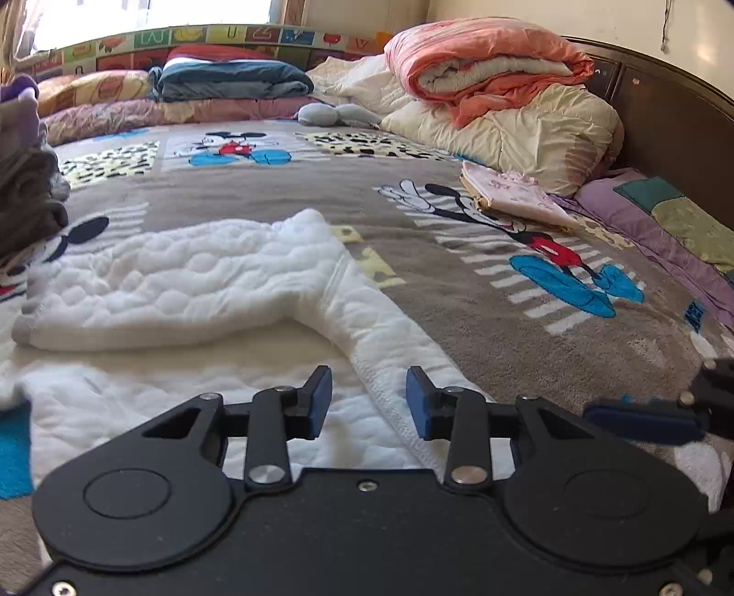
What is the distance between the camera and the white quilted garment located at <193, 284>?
I'd say 18.1 centimetres.
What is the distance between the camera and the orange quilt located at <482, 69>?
I'd say 72.6 centimetres.
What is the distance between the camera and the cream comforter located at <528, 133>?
I'd say 67.2 centimetres.
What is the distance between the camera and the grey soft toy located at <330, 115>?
I'd say 91.2 centimetres.
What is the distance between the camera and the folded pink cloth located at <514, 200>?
I'd say 46.9 centimetres.
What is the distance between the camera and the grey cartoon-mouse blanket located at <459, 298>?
I'd say 27.5 centimetres.
